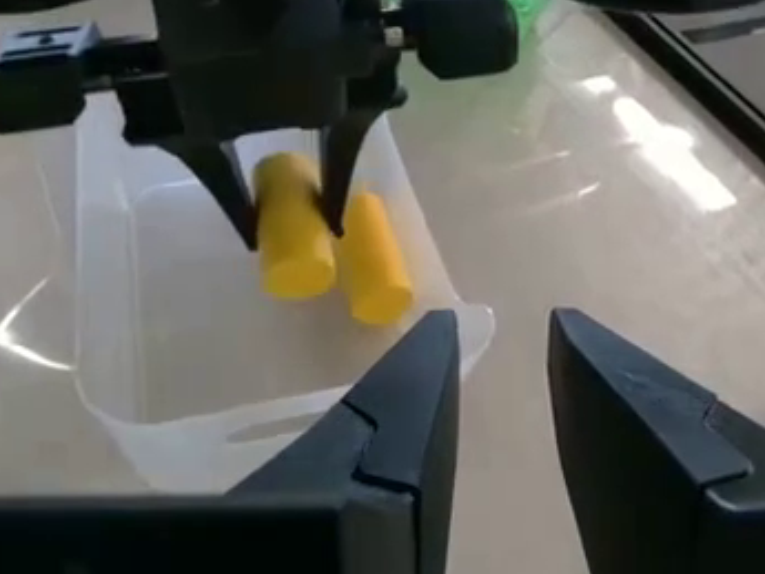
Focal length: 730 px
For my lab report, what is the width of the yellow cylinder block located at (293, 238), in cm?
2.7 cm
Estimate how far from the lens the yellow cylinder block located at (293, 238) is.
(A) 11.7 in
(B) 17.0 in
(A)
